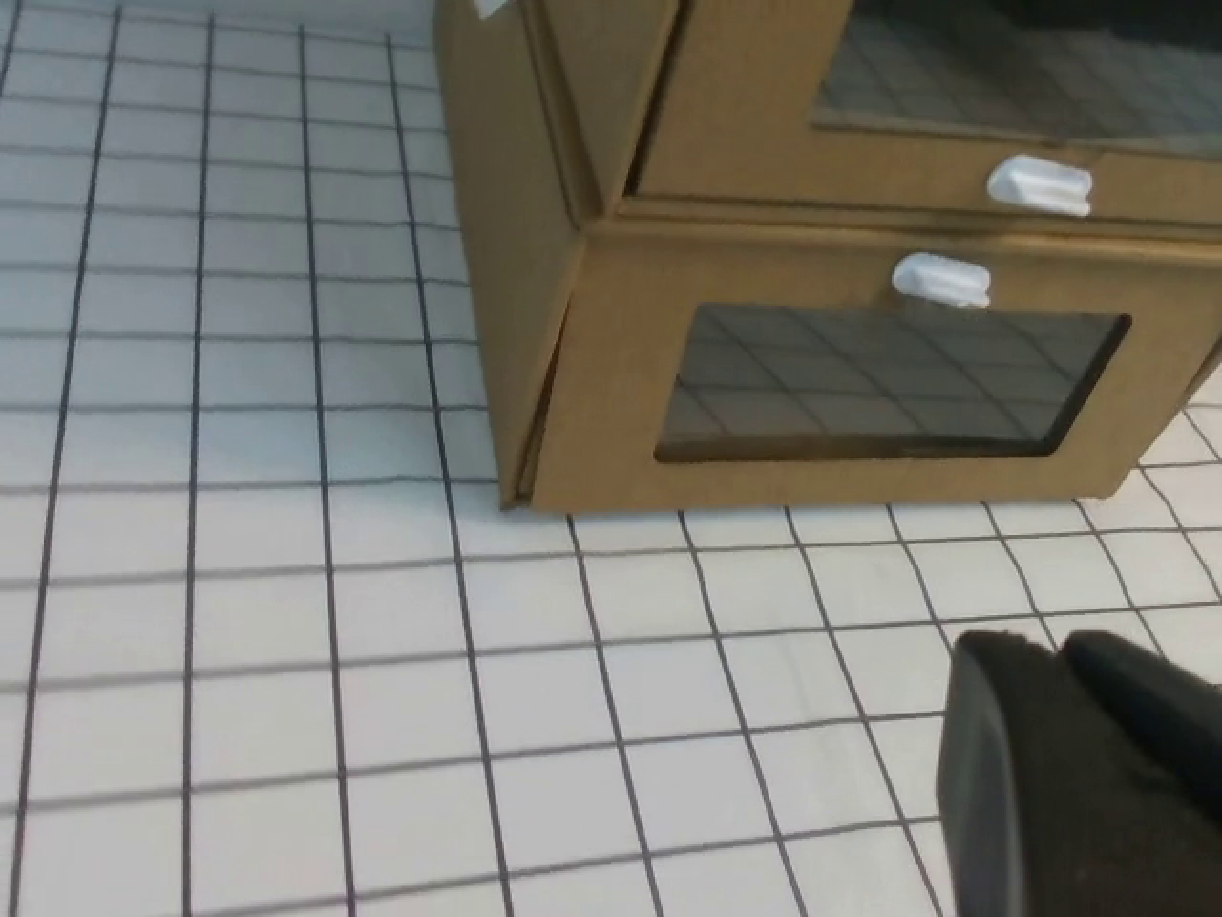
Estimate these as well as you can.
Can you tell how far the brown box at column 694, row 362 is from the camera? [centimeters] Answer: roughly 39 cm
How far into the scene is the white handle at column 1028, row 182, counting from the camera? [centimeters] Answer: roughly 34 cm
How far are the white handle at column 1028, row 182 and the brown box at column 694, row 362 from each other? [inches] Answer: roughly 5 in
